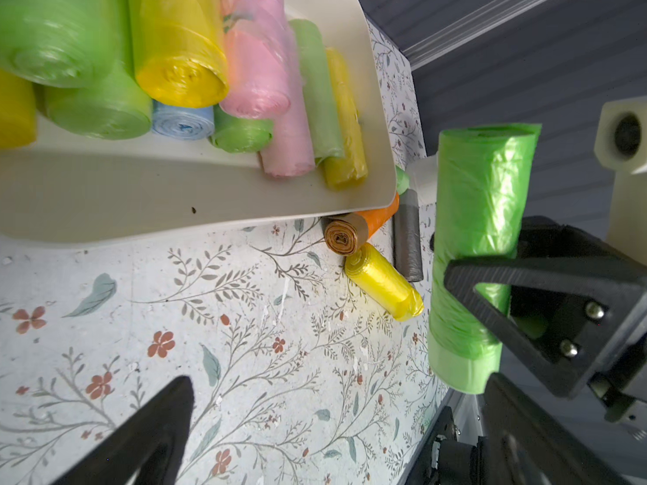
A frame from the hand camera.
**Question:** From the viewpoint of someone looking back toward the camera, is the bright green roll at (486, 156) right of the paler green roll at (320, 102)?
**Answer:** No

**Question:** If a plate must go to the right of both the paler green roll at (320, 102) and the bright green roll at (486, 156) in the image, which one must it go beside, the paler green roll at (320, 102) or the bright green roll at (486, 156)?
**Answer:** The bright green roll

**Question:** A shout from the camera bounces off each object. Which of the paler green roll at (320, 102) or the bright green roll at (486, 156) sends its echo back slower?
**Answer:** The paler green roll

